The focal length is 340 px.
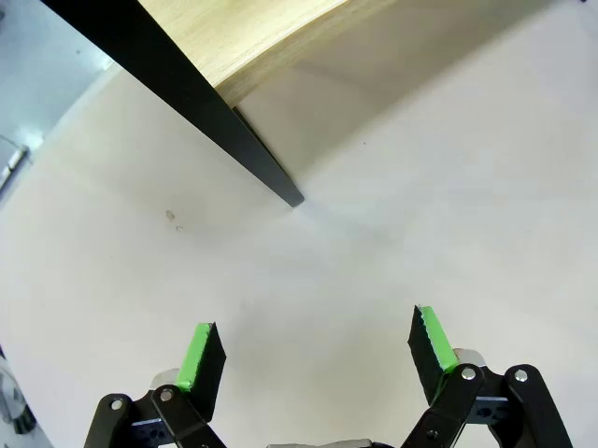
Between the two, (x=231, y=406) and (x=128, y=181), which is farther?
(x=128, y=181)

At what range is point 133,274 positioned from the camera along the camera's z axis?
0.266 metres

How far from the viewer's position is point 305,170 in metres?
0.252

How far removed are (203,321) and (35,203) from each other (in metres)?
0.247

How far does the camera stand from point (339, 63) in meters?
0.257

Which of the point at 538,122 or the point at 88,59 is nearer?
the point at 538,122

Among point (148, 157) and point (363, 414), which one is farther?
point (148, 157)

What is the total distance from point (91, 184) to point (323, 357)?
0.265m

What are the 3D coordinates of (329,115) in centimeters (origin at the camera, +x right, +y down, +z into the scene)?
(2.4, -9.0, 25.4)

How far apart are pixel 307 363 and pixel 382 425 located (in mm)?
77

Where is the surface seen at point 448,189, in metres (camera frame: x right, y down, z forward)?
(0.111, -0.030, 0.233)

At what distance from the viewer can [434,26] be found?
9.73 inches

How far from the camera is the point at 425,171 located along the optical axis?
23.7 centimetres

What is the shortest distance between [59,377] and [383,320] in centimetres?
33.9

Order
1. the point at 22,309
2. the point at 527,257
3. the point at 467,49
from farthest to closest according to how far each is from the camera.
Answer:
1. the point at 22,309
2. the point at 467,49
3. the point at 527,257

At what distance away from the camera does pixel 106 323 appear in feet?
0.880

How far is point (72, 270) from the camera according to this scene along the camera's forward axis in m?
0.279

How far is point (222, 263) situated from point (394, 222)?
13.3 centimetres

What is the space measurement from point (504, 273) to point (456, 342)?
0.205 ft

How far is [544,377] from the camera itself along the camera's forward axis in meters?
0.203

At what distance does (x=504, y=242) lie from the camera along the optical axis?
0.726 feet

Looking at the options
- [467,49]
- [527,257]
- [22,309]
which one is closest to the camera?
[527,257]

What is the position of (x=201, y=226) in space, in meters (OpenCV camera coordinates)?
(-0.078, -0.002, 0.260)
